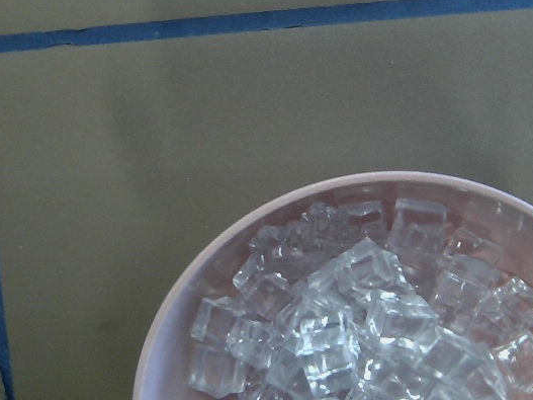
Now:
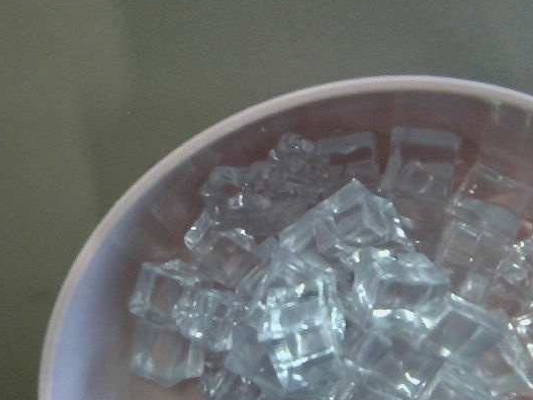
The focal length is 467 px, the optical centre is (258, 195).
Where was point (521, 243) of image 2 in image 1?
[498, 289]
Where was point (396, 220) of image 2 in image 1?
[399, 269]
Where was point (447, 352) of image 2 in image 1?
[440, 374]
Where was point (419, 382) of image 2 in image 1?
[418, 398]
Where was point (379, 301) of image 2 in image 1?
[385, 331]
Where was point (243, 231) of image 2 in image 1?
[279, 275]
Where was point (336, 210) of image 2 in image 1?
[353, 260]
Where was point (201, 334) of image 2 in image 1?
[246, 356]
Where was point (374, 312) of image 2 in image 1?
[381, 339]
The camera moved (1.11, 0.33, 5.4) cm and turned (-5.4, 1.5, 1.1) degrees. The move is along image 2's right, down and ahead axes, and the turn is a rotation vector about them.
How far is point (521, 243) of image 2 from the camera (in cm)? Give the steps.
In image 1: (498, 289)
Lens distortion: small
Without the rotation = (498, 289) rotated by (5.4, -1.5, -1.1) degrees = (481, 239)
Parallax in x = 481 − 521 = -40 px
Pixels from centre = 481 − 258 = 223 px
Depth = (focal length × move right − pixels from centre × move ahead) / parallax = (467 × 1.11 − 223 × 5.4) / (-40) = (518.37 − 1204.2) / (-40) = -685.83 / (-40) = 17.1 cm
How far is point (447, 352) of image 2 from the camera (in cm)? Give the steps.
In image 1: (440, 374)
Lens distortion: small
Without the rotation = (440, 374) rotated by (5.4, -1.5, -1.1) degrees = (424, 320)
Parallax in y = 320 − 352 = -32 px
Pixels from centre = 320 − 195 = 125 px
Depth = (focal length × move down − pixels from centre × move ahead) / parallax = (467 × 0.33 − 125 × 5.4) / (-32) = (154.11 − 675) / (-32) = -520.89 / (-32) = 16.3 cm
